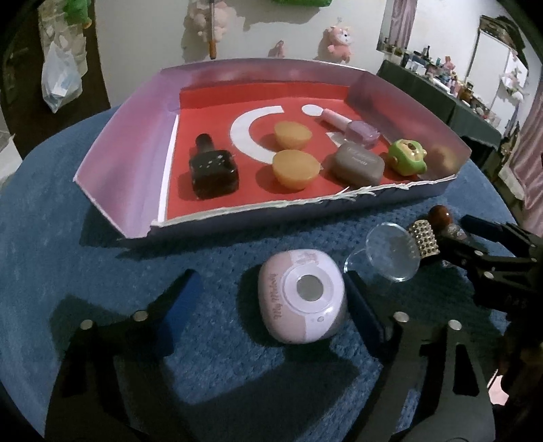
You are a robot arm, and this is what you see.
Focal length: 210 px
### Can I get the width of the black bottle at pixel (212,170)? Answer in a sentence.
A grasp on the black bottle at pixel (212,170) requires a jaw opening of about 3.3 cm.

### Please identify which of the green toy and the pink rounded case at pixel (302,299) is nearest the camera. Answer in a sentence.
Checking the green toy against the pink rounded case at pixel (302,299), the one with less depth is the pink rounded case.

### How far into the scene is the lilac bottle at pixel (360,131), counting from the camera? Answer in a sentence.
From where the picture was taken, the lilac bottle at pixel (360,131) is about 20.2 cm away.

